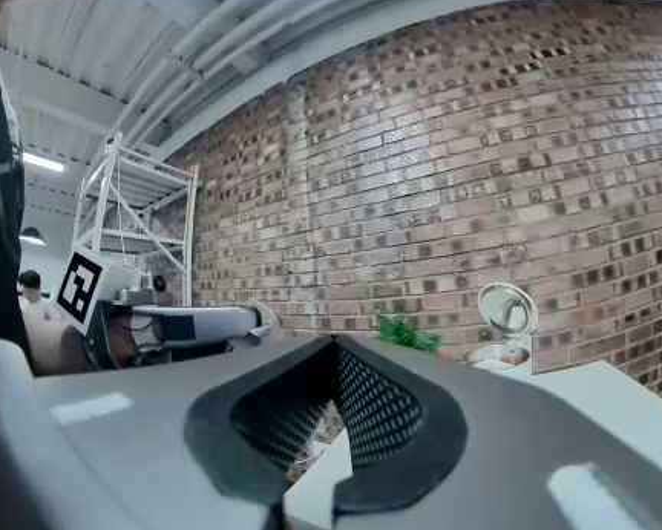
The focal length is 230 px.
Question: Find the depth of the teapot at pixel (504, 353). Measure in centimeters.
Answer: 41.0 centimeters.

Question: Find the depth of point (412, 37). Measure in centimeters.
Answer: 77.3 centimeters.

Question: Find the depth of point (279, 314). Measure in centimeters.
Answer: 108.5 centimeters.

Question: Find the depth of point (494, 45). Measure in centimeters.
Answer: 59.9 centimeters.

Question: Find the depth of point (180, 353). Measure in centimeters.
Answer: 18.7 centimeters.

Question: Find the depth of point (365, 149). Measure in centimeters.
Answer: 89.8 centimeters.

